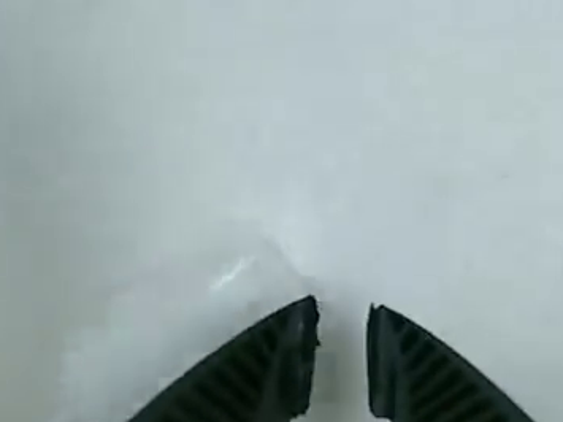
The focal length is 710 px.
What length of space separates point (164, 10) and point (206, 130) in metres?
0.024

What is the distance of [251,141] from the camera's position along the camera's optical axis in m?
0.148

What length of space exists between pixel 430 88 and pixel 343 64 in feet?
0.057

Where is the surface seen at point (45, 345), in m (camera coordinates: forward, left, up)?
(0.171, 0.053, -0.031)

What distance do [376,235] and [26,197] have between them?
0.245 feet

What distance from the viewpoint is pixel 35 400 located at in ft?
0.580

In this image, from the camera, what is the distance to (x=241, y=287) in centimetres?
15.8

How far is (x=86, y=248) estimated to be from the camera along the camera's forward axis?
162mm

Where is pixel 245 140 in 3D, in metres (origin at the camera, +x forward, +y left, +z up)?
(0.148, 0.007, 0.014)

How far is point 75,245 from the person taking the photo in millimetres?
162

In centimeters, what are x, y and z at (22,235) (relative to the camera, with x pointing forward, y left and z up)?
(16.4, 5.5, -0.6)

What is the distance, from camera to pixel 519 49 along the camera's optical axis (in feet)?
0.437

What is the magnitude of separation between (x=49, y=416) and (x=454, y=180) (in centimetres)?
11.1

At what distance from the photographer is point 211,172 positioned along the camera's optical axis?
152 mm

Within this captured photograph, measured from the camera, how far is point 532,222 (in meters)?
0.145

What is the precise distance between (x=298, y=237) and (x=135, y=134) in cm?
3.9

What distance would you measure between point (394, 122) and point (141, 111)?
51mm

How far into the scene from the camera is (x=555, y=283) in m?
0.150
